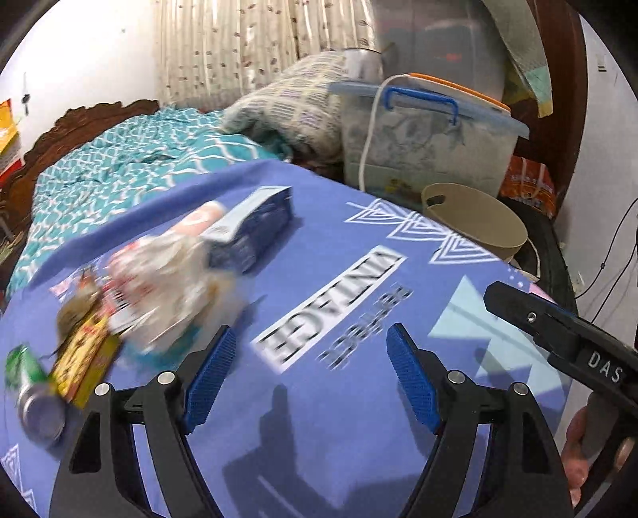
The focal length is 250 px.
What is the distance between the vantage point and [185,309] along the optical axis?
0.446 ft

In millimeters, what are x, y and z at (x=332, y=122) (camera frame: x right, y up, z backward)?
(52, 373, -551)

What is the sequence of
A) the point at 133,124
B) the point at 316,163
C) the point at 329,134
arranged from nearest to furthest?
the point at 329,134 → the point at 316,163 → the point at 133,124

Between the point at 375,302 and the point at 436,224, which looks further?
the point at 436,224

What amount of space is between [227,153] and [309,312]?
22.62 inches

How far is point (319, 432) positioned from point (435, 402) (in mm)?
94

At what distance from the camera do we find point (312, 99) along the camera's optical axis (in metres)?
0.534

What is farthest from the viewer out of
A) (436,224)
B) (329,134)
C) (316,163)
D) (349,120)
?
(316,163)

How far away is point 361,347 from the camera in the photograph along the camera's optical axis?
0.564 feet

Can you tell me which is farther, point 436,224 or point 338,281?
point 436,224

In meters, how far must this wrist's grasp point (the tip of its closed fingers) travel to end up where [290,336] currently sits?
0.058

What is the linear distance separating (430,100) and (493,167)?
0.195m

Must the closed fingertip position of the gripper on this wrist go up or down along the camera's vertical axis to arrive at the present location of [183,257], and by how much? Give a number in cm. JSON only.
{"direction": "up", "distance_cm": 4.1}

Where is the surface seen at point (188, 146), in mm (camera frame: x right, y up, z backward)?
(-471, 456, -756)

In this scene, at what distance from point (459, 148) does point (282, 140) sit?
1.691ft

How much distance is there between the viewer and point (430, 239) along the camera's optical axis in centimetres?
26.5

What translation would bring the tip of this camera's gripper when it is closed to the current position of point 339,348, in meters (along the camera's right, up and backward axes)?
(0.020, -0.025, -0.042)

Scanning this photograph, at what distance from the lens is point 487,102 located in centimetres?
30.7

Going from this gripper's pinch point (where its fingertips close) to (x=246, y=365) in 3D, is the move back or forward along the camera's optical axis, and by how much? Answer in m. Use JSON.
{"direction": "forward", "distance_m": 0.033}

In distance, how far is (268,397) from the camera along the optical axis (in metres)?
0.145

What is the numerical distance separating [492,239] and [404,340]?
0.458m

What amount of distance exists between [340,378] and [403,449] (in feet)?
0.219

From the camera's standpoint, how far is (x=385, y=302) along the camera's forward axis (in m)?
0.203

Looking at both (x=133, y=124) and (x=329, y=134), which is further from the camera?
(x=133, y=124)

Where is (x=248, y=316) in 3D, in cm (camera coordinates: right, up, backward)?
(-5.4, -4.2, -19.9)

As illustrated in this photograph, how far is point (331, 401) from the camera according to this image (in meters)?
0.142

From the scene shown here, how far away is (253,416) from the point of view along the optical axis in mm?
134
